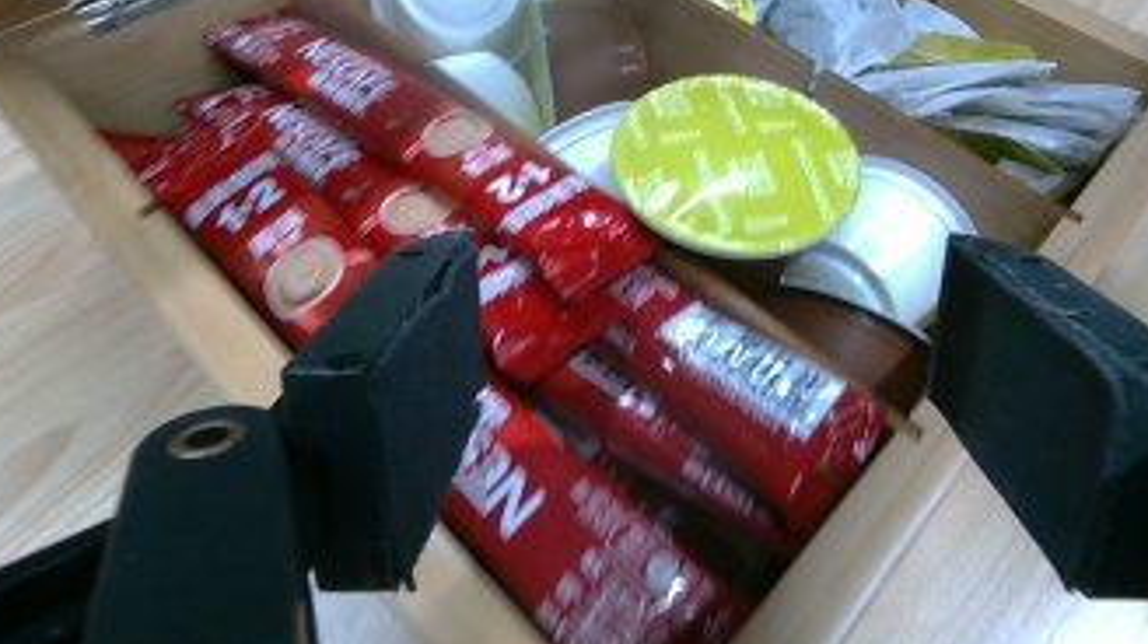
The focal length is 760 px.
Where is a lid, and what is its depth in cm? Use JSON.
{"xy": [733, 155], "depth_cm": 15.9}
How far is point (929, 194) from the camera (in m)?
0.185
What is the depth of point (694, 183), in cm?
15.4
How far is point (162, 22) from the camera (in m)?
0.201
